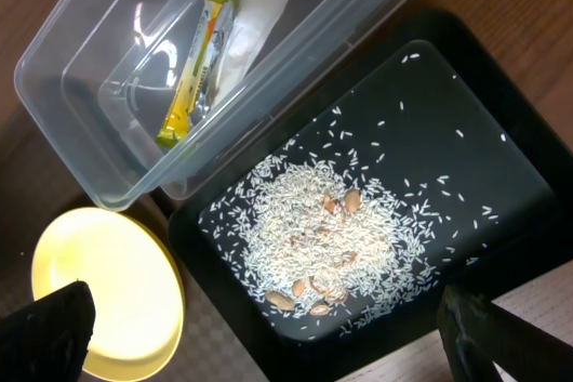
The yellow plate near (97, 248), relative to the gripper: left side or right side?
Going by the photo, left.

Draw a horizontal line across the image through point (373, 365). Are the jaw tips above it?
Yes.

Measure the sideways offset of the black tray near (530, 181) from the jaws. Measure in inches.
Just about 7.6 inches right.

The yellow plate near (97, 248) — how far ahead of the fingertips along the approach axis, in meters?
0.235 meters more.

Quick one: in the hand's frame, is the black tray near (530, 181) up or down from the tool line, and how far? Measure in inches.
In gripper coordinates, the vertical correction needed to align with the black tray near (530, 181) is 1.2 inches down.

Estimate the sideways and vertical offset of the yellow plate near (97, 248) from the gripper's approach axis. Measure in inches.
It's 6.9 inches left and 5.6 inches down in the gripper's frame.

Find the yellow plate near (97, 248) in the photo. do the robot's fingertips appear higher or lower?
In the photo, the robot's fingertips appear lower than the yellow plate near (97, 248).

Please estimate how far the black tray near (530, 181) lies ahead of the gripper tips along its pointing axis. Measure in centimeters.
I'd say 15.8 centimeters.

